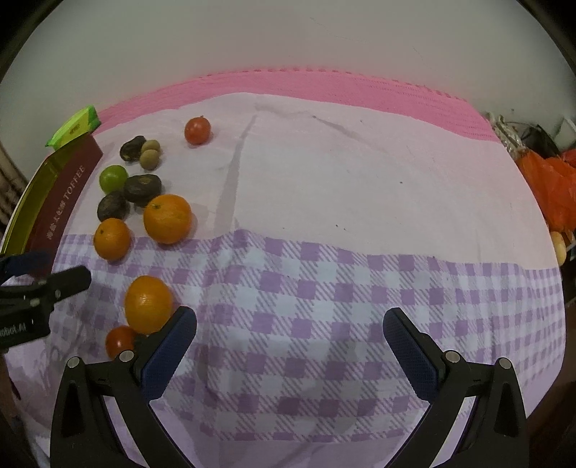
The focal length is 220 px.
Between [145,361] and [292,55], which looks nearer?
[145,361]

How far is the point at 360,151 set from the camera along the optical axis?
21.4 centimetres

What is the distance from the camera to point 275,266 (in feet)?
0.487

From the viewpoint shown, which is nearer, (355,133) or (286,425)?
(286,425)

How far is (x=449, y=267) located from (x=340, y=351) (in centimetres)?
11.8

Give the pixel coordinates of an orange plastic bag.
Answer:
(551,187)

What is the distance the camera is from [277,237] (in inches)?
6.39

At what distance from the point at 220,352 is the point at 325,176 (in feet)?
0.547

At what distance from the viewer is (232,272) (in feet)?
0.460

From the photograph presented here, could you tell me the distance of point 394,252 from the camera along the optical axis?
0.533 feet

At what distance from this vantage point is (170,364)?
0.073 meters

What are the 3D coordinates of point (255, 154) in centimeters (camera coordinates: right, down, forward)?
(-3.3, -8.9, 20.5)

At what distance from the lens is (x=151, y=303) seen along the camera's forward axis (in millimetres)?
118

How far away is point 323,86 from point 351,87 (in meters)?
0.052

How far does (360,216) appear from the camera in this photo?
17.7 centimetres

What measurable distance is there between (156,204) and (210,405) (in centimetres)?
14.6

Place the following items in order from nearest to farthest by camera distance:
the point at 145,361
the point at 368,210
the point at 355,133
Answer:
the point at 145,361
the point at 368,210
the point at 355,133

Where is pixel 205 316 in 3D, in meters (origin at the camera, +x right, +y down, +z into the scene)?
(-0.057, 0.048, 0.136)
